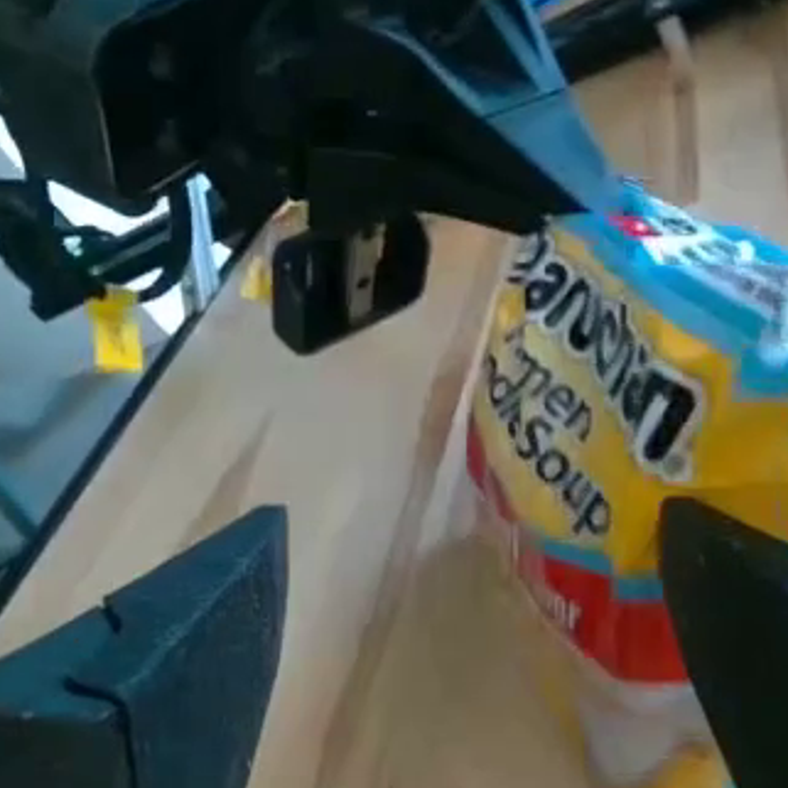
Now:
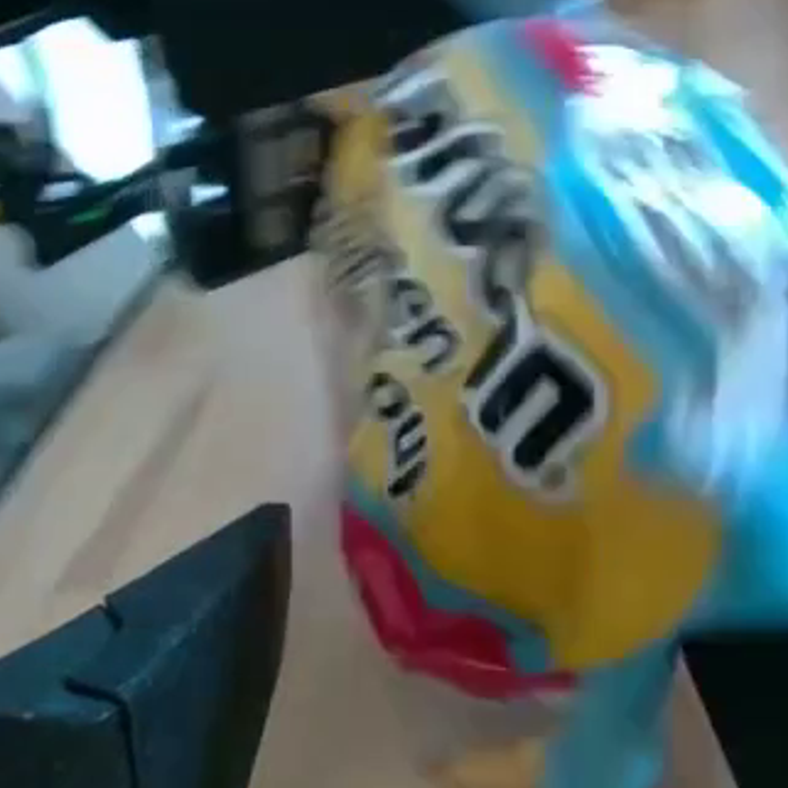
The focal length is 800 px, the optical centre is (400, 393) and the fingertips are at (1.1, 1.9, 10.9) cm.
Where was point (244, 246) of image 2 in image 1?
[343, 318]
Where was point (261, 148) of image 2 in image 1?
[358, 244]
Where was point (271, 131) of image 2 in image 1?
[365, 233]
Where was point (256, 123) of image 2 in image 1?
[359, 229]
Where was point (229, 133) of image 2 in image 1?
[338, 233]
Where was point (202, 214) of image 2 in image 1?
[314, 294]
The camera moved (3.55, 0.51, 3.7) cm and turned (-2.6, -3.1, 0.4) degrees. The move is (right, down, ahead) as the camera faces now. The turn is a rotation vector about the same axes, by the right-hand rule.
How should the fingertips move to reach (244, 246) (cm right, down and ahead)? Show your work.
Match in image 1: (343, 318)
Lens distortion: small
Without the rotation = (343, 318) rotated by (2.6, 3.1, -0.4) degrees = (386, 282)
Parallax in x = 386 - 244 = 142 px
Pixels from centre = 386 - 400 = -14 px
Depth = (focal length * move right - pixels from centre * move ahead) / parallax = (800 * 3.55 - (-14) * 3.7) / 142 = (2840 - (-51.8)) / 142 = 2891.8 / 142 = 20.4 cm
Right of the camera = (x - centre x) * depth / focal length = (244 - 400) * 20.4 / 800 = -4.0 cm
Down from the camera = (y - centre y) * depth / focal length = (246 - 393) * 20.4 / 800 = -3.7 cm
Offset = (right, down, depth) - fingertips = (-4.0, -3.7, 20.4) - (1.1, 1.9, 10.9) = (-5.1, -5.6, 9.5) cm
Between the fingers? no
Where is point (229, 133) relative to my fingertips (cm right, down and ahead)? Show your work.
Match in image 1: (338, 233)
Lens distortion: small
Without the rotation = (338, 233) rotated by (2.6, 3.1, -0.4) degrees = (380, 196)
Parallax in x = 380 - 229 = 151 px
Pixels from centre = 380 - 400 = -20 px
Depth = (focal length * move right - pixels from centre * move ahead) / parallax = (800 * 3.55 - (-20) * 3.7) / 151 = (2840 - (-74)) / 151 = 2914 / 151 = 19.3 cm
Right of the camera = (x - centre x) * depth / focal length = (229 - 400) * 19.3 / 800 = -4.1 cm
Down from the camera = (y - centre y) * depth / focal length = (133 - 393) * 19.3 / 800 = -6.3 cm
Offset = (right, down, depth) - fingertips = (-4.1, -6.3, 19.3) - (1.1, 1.9, 10.9) = (-5.2, -8.2, 8.4) cm
Between the fingers? no
